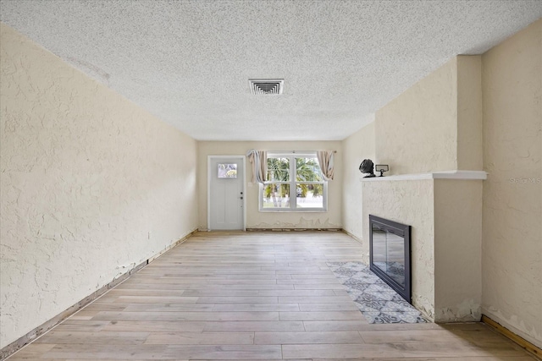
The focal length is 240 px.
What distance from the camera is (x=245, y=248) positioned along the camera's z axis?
4.43m

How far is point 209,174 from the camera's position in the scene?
239 inches

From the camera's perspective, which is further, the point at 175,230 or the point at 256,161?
the point at 256,161

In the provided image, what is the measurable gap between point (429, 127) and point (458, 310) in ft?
5.59

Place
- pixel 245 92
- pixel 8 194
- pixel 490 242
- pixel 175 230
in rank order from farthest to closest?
1. pixel 175 230
2. pixel 245 92
3. pixel 490 242
4. pixel 8 194

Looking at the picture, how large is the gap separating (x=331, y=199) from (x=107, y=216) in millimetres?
4778

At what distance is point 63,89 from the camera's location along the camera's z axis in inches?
84.4

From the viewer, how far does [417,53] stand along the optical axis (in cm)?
201

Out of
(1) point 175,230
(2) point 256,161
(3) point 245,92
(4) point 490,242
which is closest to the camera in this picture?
(4) point 490,242

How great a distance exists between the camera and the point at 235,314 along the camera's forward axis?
2215mm

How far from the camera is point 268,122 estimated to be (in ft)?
13.6

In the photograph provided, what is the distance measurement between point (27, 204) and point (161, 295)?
1.49m

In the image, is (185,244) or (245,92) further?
(185,244)

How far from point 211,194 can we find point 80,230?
3784mm

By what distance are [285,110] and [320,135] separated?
80.1 inches

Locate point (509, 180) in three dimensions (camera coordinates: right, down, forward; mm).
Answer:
(1876, 0, 1854)

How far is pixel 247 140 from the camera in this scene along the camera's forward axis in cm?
594

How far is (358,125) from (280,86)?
238 centimetres

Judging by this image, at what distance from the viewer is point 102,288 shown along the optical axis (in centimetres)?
261

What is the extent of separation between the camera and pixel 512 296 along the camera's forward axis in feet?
5.99

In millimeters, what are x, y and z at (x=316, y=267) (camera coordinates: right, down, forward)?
(653, 1257, 3396)

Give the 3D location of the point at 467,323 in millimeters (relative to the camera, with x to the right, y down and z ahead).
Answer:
(1718, 1249, 2057)

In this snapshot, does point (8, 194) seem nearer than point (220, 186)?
Yes
